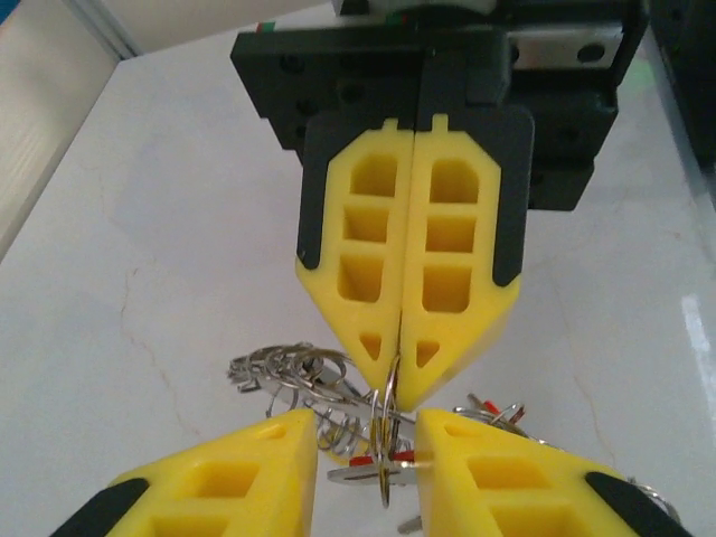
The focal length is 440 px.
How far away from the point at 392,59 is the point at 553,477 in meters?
0.095

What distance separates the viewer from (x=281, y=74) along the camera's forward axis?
0.383 feet

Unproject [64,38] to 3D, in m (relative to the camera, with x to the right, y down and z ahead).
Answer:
(-0.445, -0.347, 0.659)

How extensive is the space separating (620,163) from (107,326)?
46.1cm

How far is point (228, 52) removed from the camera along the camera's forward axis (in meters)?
0.608

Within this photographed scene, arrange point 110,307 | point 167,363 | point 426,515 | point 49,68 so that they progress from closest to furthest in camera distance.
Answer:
point 426,515 < point 167,363 < point 110,307 < point 49,68

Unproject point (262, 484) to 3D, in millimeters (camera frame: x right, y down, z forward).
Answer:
(-14, 31, 62)

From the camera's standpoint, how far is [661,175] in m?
0.309

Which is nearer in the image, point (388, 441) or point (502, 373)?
point (388, 441)

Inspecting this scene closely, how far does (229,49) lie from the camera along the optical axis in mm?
609

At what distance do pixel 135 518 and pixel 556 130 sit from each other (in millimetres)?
129

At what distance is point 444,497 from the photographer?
6.4cm

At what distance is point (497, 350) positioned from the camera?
285mm

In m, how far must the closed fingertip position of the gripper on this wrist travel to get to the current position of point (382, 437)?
0.008

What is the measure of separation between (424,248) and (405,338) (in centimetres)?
2.0

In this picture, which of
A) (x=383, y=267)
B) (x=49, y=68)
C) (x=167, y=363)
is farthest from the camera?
(x=49, y=68)

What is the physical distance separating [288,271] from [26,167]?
477 millimetres

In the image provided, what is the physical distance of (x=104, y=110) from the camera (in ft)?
2.110

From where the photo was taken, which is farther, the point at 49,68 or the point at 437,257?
the point at 49,68

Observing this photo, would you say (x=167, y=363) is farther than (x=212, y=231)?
No

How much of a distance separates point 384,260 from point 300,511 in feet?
0.174

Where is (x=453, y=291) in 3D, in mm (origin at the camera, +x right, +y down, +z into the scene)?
(22, 6, 103)

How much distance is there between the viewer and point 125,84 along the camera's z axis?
2.174ft

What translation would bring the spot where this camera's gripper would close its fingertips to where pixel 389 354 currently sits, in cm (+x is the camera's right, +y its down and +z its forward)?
(0.5, -1.6, 0.5)

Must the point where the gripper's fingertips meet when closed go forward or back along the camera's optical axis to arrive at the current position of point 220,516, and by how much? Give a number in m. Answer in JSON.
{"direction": "back", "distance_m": 0.035}

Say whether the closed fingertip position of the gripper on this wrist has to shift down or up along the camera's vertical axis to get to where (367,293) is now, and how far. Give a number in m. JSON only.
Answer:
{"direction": "up", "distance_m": 0.028}

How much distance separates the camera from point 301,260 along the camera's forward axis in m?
0.104
